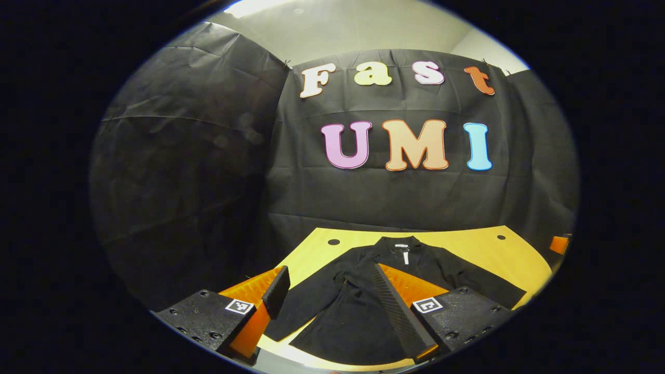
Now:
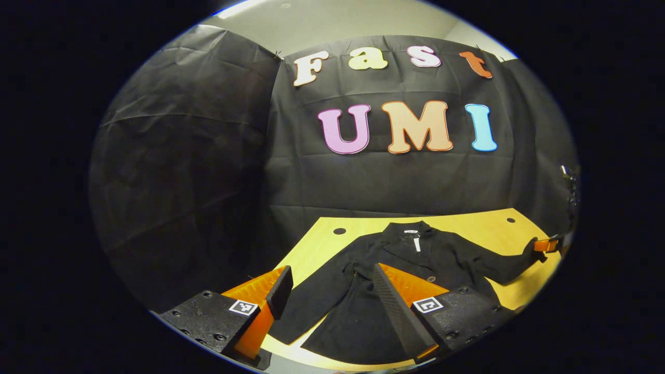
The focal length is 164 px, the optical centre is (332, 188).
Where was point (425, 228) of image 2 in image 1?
[415, 243]
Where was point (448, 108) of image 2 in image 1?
[447, 127]
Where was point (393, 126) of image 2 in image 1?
[392, 144]
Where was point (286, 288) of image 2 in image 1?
[283, 288]
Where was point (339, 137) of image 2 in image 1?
[340, 152]
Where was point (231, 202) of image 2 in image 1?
[233, 208]
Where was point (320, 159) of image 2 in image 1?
[321, 172]
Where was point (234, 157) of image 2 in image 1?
[238, 165]
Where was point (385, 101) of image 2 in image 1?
[386, 119]
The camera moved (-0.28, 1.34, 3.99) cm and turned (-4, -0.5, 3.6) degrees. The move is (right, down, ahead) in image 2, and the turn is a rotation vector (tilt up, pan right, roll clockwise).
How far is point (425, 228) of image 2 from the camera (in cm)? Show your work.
In image 1: (415, 243)
Lens distortion: too large to triangulate
Depth by eye ~ 51.4 cm
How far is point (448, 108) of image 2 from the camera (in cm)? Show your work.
In image 1: (447, 127)
Lens distortion: too large to triangulate
Depth by eye ~ 56.5 cm
